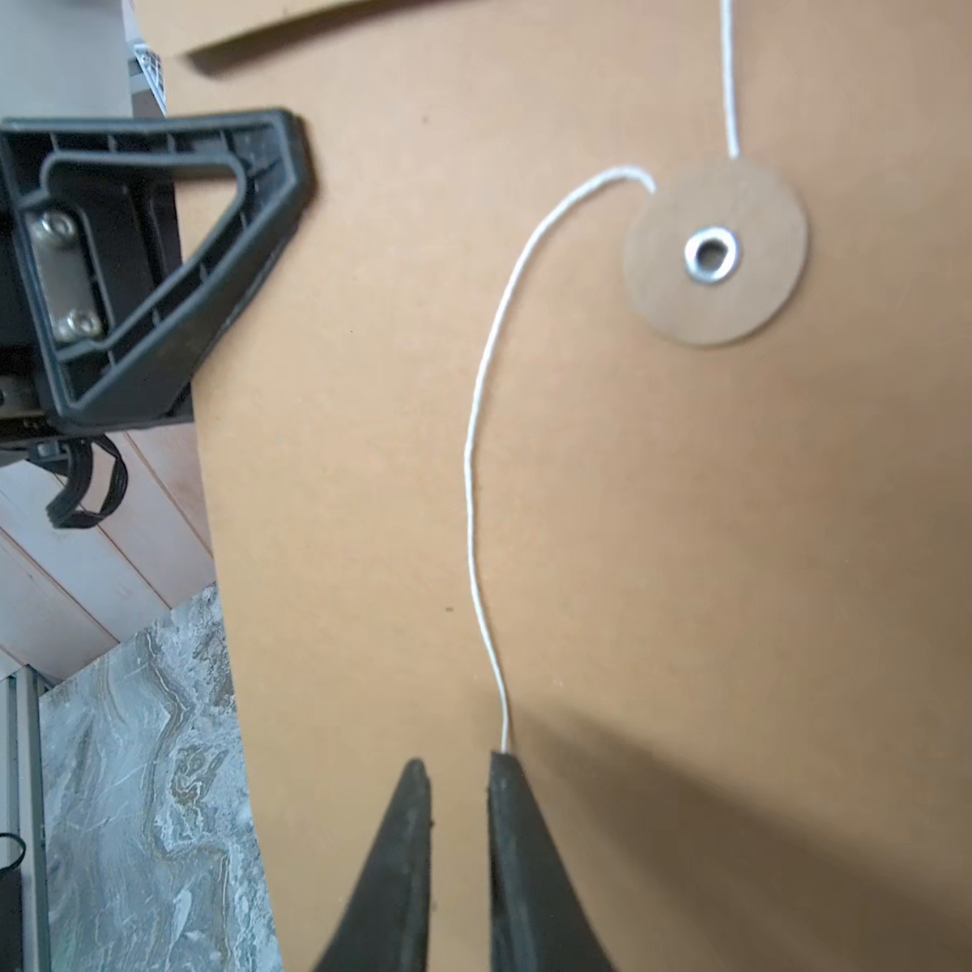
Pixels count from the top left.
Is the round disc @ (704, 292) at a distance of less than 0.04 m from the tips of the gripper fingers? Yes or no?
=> No
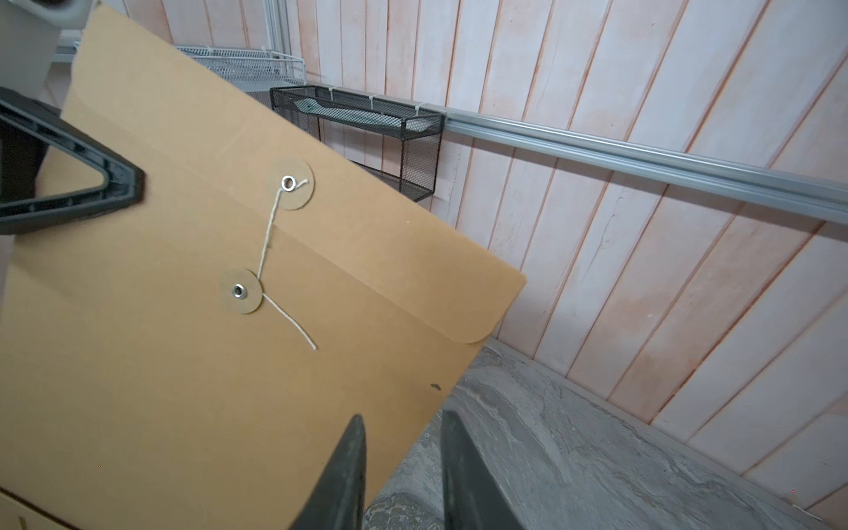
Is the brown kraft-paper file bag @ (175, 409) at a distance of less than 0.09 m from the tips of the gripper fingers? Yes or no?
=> No
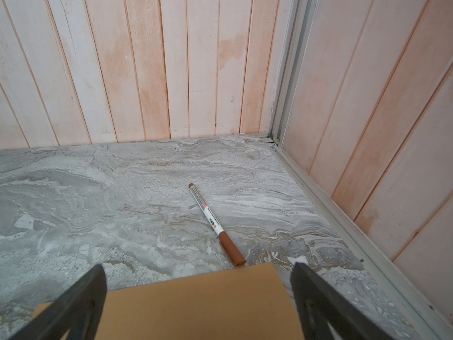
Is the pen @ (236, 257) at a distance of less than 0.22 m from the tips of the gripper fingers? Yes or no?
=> Yes
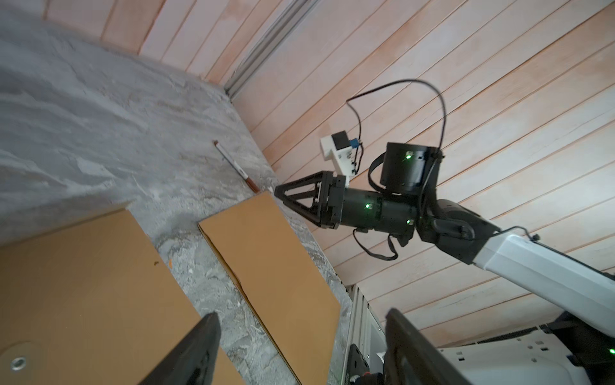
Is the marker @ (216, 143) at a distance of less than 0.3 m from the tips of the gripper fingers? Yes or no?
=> No
